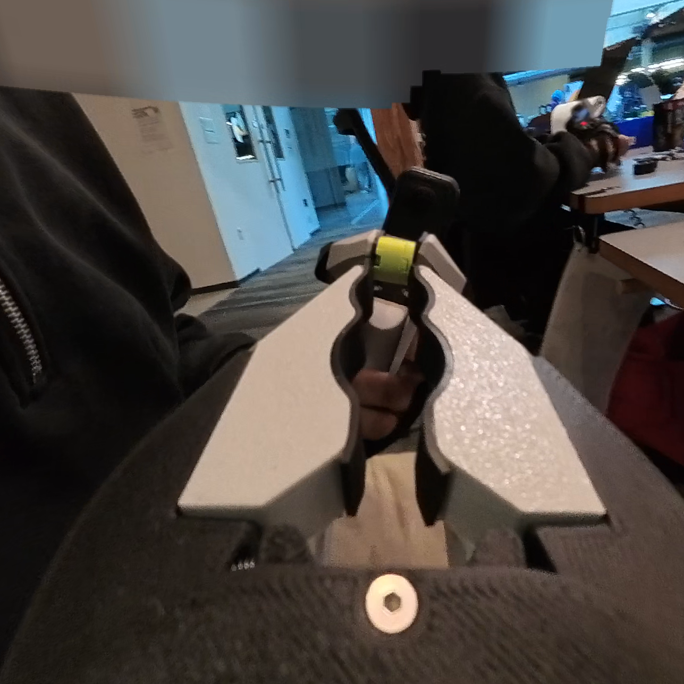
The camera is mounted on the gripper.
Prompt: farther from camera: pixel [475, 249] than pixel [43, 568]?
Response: yep

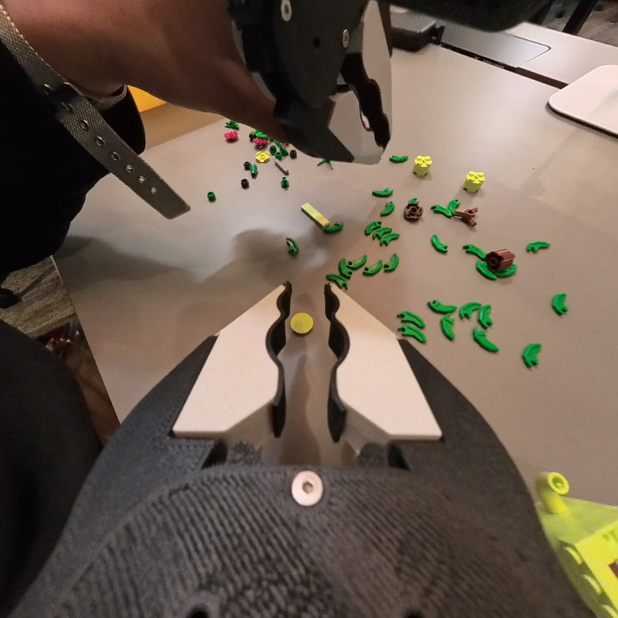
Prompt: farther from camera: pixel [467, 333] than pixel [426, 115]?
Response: nope

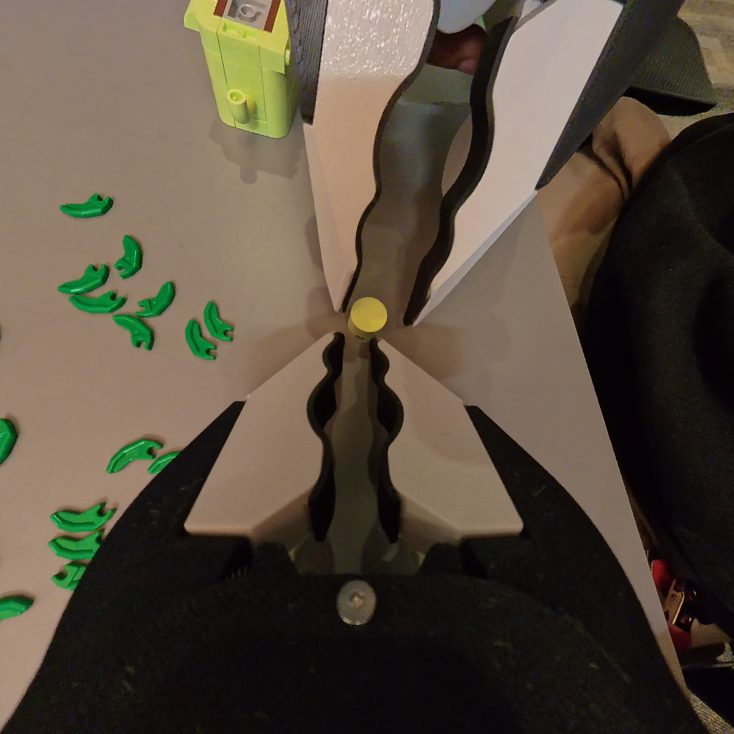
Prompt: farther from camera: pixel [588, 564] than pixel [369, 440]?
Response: nope

